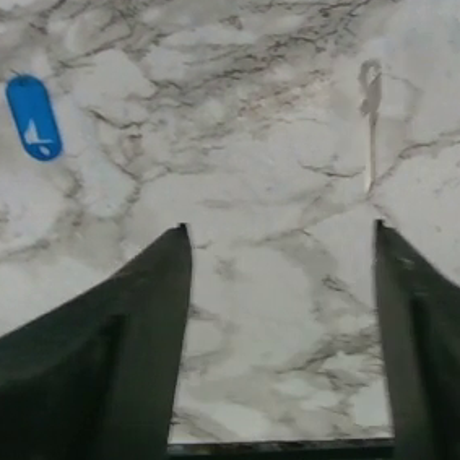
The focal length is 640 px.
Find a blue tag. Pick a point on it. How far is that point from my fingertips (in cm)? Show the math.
Where the fingertips would meet: at (282, 245), depth ≈ 14.9 cm
Blue tag: at (28, 93), depth ≈ 32.8 cm
Ahead = object depth − fingertip depth = 32.8 − 14.9 = 17.9 cm
Right of the fingertips ≈ -13.9 cm
Down from the fingertips ≈ -5.5 cm
Straight-line distance = √(ahead² + right² + down²) = √(17.9² + (-13.9)² + (-5.5)²) = 23.3 cm
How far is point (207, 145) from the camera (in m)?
0.33
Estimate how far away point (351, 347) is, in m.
0.38
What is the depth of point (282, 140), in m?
0.32
